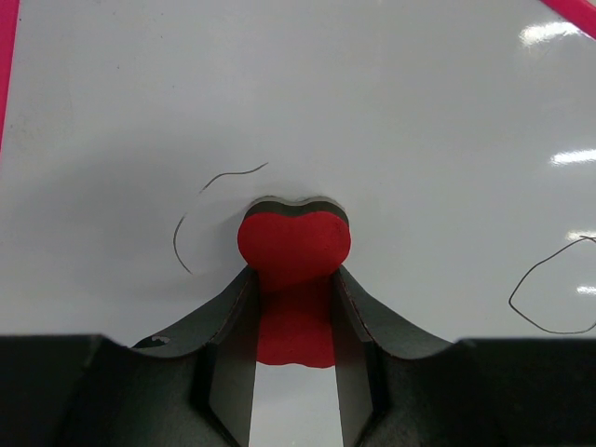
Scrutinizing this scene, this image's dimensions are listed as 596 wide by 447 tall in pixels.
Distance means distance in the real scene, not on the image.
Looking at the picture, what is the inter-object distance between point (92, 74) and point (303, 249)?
92mm

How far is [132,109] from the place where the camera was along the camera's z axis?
0.411ft

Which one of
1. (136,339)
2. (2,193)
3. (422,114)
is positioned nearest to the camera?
(422,114)

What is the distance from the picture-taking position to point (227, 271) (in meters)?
0.154

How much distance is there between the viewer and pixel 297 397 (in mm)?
193

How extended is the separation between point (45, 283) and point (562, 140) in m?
0.217

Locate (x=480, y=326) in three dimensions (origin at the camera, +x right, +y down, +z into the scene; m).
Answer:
(0.079, 0.043, 0.160)

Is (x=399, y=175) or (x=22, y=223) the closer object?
(x=399, y=175)

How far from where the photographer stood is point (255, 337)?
0.122 meters

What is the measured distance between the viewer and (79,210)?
14.5 cm

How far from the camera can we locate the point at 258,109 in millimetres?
123

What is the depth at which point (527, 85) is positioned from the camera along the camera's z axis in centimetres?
11.6

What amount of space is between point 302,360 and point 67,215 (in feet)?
0.366

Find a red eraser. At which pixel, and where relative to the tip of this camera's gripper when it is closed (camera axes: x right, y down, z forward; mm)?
[294, 242], offset (0, -13, -22)

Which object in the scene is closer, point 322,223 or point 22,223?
point 322,223

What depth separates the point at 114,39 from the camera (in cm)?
11.6

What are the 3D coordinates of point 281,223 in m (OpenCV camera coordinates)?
(-0.006, -0.002, 0.126)

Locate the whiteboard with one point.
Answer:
(419, 102)

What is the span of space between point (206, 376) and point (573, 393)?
0.165ft
